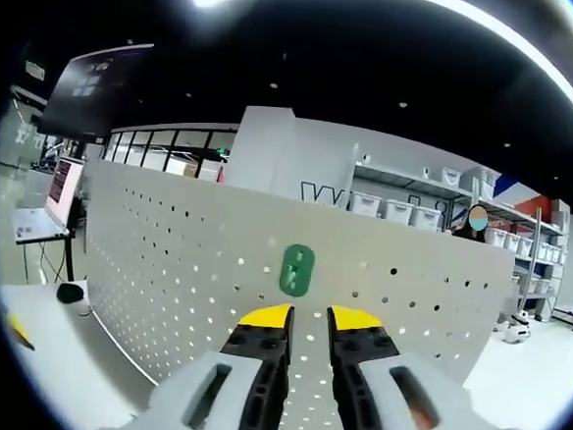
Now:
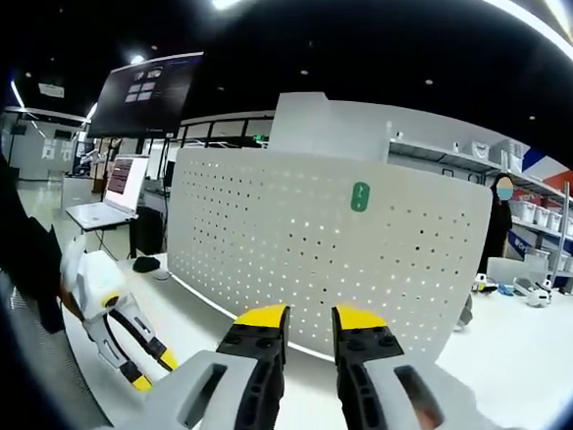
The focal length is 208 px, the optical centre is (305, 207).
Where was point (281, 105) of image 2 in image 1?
[246, 119]
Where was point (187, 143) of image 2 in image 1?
[151, 150]
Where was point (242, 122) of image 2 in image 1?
[207, 133]
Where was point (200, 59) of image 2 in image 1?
[148, 52]
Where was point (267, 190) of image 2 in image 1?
[164, 237]
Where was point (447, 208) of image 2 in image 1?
[453, 291]
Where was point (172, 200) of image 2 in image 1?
[88, 224]
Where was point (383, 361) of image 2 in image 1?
on the gripper
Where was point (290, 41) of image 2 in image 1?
[264, 51]
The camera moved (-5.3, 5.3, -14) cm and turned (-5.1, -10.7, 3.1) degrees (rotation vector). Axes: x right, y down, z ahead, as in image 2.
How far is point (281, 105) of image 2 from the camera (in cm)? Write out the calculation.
Same point in image 1: (246, 119)
Lens distortion: too large to triangulate
Depth by eye ≈ 297.3 cm
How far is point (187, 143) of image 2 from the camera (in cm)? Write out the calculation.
Same point in image 1: (151, 150)
Lens distortion: too large to triangulate
Depth by eye ≈ 472.2 cm
